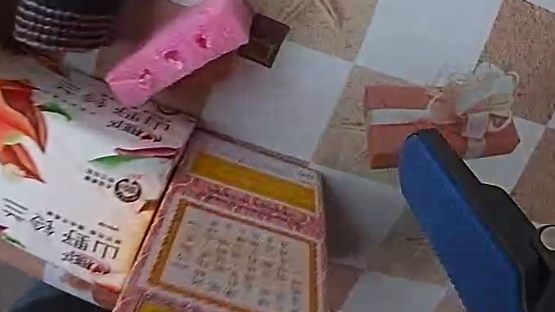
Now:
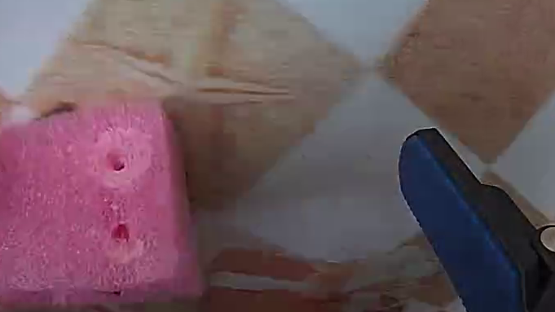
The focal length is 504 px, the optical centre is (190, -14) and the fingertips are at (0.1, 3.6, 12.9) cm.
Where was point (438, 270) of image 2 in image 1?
[519, 84]
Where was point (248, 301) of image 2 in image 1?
[397, 135]
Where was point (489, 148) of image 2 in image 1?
out of view
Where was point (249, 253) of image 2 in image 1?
[384, 89]
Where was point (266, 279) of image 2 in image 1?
[403, 111]
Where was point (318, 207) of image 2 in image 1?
[408, 42]
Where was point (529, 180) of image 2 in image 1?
out of view
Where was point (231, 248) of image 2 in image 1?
[371, 86]
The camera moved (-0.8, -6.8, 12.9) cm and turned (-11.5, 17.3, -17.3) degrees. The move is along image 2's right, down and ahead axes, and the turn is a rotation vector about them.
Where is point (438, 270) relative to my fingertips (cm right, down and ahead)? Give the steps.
Same point in image 1: (519, 84)
Lens distortion: too large to triangulate
Estimated depth ≈ 15.9 cm
Right of the camera ≈ 9.9 cm
Down from the camera ≈ 11.3 cm
Offset = (right, down, depth) - fingertips = (9.9, 11.3, 15.9) - (0.1, 3.6, 12.9) = (9.8, 7.7, 3.0) cm
Would closing now pinch that exact spot? no
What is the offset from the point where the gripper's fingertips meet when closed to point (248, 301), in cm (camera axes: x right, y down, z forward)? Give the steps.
Same point in image 1: (397, 135)
Lens distortion: too large to triangulate
Estimated depth ≈ 15.7 cm
Right of the camera ≈ 2.1 cm
Down from the camera ≈ 11.5 cm
Offset = (right, down, depth) - fingertips = (2.1, 11.5, 15.7) - (0.1, 3.6, 12.9) = (2.0, 7.9, 2.8) cm
Would closing now pinch that exact spot? no
